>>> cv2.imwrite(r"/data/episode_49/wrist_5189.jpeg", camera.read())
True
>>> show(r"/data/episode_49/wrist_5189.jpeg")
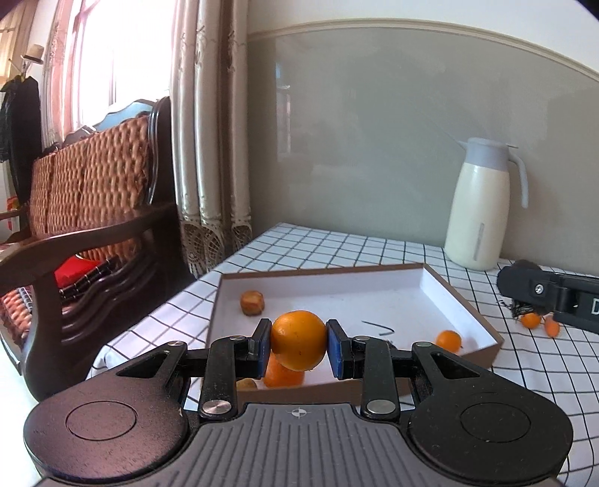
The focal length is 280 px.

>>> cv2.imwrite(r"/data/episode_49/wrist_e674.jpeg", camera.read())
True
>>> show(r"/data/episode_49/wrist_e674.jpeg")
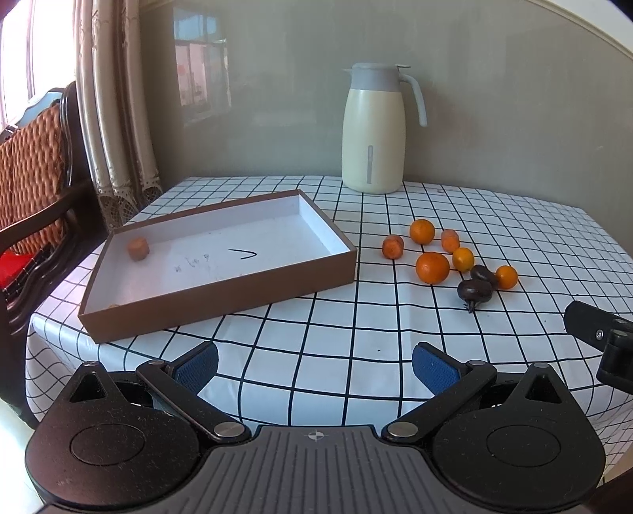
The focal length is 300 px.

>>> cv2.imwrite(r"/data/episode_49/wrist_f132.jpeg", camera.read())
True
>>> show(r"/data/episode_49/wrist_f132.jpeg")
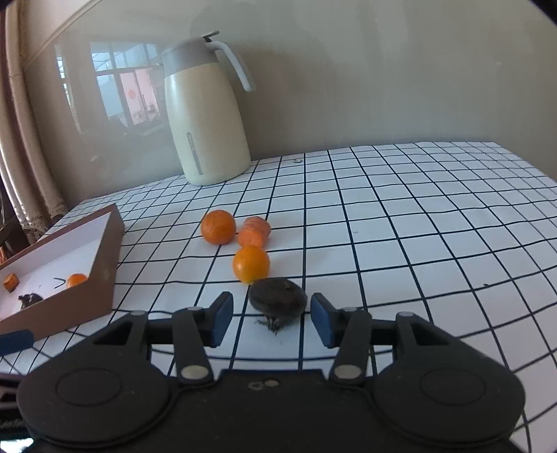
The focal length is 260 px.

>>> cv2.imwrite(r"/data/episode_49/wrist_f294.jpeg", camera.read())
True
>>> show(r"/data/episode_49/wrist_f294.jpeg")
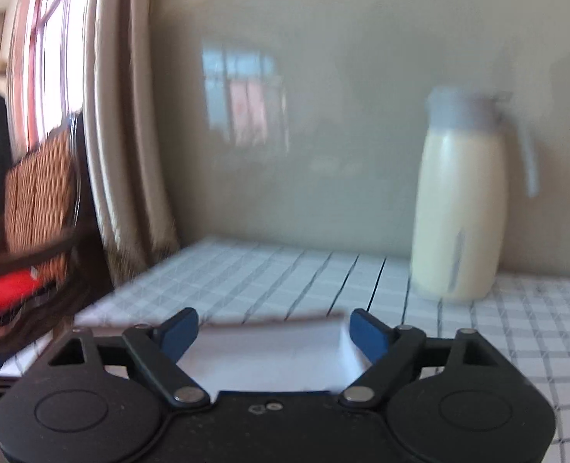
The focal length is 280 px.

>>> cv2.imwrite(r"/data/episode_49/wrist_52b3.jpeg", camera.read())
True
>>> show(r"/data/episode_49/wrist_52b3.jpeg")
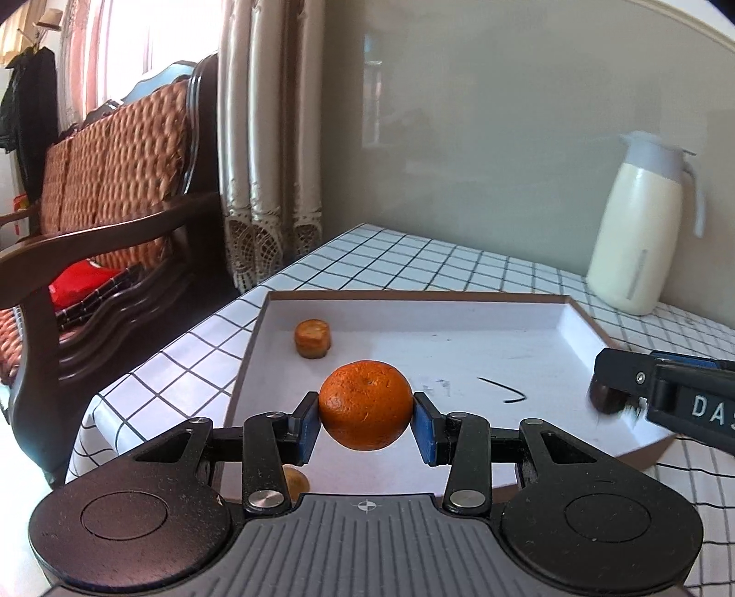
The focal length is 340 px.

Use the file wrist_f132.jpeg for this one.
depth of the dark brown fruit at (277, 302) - 171 millimeters.
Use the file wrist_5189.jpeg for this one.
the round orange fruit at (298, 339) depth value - 129 millimeters.
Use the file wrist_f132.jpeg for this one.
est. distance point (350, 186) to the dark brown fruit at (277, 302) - 227 millimeters.
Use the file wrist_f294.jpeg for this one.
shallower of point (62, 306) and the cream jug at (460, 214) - The cream jug at (460, 214).
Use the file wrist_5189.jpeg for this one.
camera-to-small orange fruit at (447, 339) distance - 289 millimeters.
